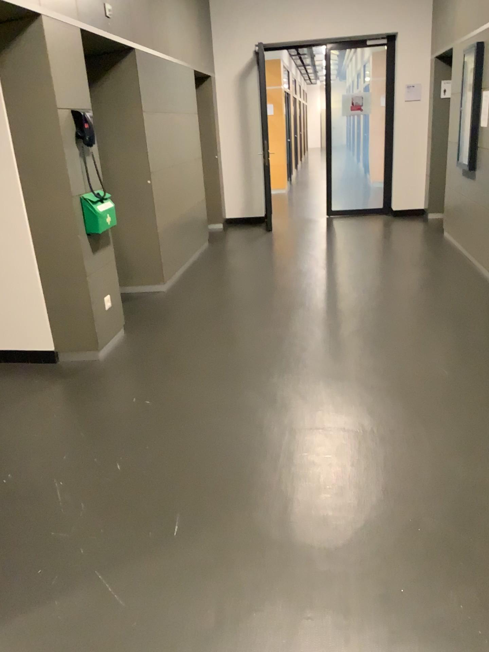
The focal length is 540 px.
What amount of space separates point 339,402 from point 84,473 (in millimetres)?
1330

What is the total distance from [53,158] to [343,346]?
7.10 ft

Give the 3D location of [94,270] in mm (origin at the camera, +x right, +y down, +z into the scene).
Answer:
(-1008, -330, 3664)

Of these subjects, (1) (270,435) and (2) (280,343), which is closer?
(1) (270,435)

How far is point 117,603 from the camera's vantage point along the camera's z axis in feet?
5.74

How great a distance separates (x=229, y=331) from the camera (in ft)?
13.1

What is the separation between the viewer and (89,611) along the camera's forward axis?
1731 mm

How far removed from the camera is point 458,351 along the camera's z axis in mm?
3391

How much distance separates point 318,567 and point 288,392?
128cm

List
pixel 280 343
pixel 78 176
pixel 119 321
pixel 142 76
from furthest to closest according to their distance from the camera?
pixel 142 76
pixel 119 321
pixel 280 343
pixel 78 176

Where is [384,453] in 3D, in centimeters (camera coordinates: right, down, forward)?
(63, 60, 243)

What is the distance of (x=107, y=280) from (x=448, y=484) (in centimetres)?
261

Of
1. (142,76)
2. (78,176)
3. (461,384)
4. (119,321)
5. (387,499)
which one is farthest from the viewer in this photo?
(142,76)

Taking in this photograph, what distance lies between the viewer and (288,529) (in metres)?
2.02

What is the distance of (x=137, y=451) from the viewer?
259 cm

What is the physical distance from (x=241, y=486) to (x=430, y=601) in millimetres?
858

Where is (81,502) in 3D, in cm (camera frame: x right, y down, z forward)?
(-67, 76, 225)

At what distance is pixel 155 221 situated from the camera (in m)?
4.90

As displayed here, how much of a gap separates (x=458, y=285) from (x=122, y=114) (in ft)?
10.6

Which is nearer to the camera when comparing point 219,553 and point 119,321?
point 219,553

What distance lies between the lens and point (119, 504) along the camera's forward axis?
222 cm

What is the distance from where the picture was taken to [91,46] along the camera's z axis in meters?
4.45

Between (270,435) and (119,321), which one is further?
(119,321)
